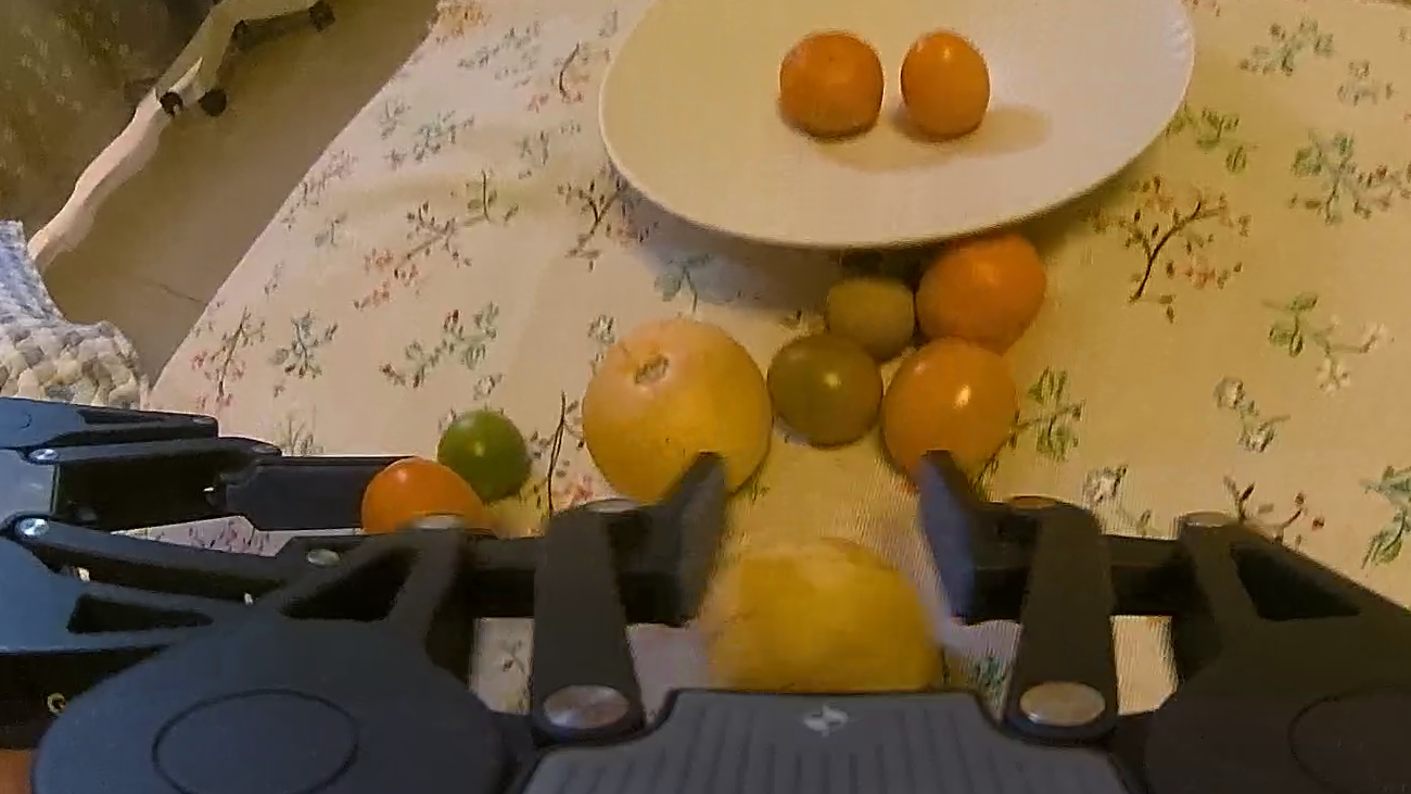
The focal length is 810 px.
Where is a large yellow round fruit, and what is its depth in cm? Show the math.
Location: (675, 390)
Edges: (581, 424), (767, 392)
Apparent span = √((767 − 581)² + (424 − 392)²) = 189 px
Real span ≈ 5.1 cm
Depth = focal length × real span / apparent span = 810 × 5.1 / 189 = 21.9 cm
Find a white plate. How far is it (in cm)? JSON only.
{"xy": [1079, 27], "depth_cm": 28.4}
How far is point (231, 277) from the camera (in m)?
0.336
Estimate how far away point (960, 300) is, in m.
0.213
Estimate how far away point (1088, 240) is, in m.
0.242
